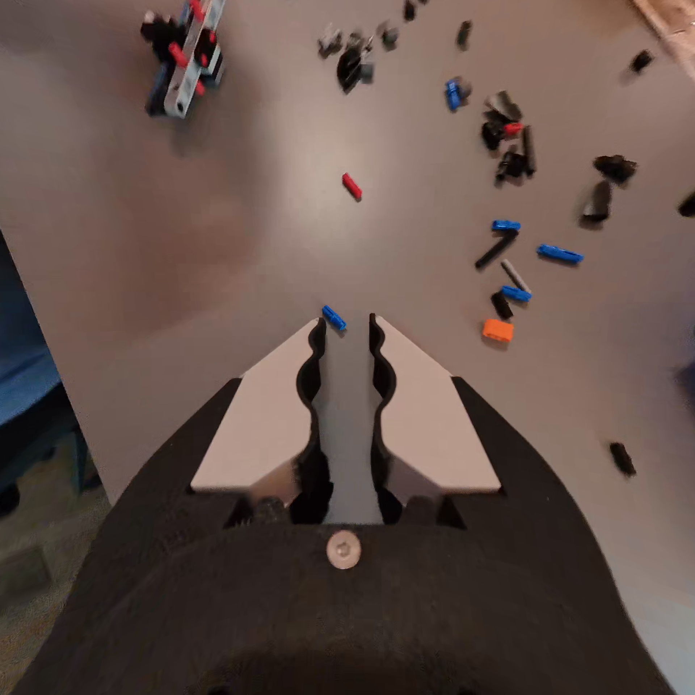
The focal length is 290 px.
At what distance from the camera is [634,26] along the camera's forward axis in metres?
0.20

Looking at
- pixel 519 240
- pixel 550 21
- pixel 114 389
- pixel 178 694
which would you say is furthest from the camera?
pixel 550 21

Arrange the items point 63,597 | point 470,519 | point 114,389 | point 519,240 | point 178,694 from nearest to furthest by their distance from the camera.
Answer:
point 178,694
point 470,519
point 114,389
point 519,240
point 63,597

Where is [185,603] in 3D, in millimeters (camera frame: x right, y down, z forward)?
(-24, 38, 43)

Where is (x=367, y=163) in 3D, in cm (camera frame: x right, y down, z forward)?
(1.2, -11.2, 17.6)

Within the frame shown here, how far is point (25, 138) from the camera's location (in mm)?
170

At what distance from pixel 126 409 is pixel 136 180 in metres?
0.13

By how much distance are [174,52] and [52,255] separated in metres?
0.13

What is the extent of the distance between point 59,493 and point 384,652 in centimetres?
154.6

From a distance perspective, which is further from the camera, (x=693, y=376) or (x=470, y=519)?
(x=693, y=376)

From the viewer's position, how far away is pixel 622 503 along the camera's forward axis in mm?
153

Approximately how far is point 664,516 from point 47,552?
5.378ft

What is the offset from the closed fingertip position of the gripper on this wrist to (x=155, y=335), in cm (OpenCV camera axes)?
(-10.4, 0.8, 0.5)

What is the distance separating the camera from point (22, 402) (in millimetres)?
238

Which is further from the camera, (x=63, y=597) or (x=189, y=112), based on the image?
(x=63, y=597)

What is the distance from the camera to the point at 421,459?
69 mm

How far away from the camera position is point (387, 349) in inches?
4.21

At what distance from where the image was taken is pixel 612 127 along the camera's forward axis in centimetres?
18.5

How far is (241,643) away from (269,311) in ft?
0.46

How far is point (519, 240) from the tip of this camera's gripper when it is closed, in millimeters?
114

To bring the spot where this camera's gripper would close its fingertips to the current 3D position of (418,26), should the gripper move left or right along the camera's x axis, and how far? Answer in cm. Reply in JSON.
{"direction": "right", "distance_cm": 4.6}

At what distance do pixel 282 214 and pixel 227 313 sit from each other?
0.07m

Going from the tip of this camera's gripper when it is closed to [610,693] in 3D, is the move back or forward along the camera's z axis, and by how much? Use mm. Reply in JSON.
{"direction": "back", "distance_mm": 116}

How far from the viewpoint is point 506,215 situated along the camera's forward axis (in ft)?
0.57

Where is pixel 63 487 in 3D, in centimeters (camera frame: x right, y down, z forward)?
(-103.5, 51.0, 106.3)

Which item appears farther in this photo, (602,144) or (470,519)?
(602,144)

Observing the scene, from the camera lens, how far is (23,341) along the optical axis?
0.20 meters
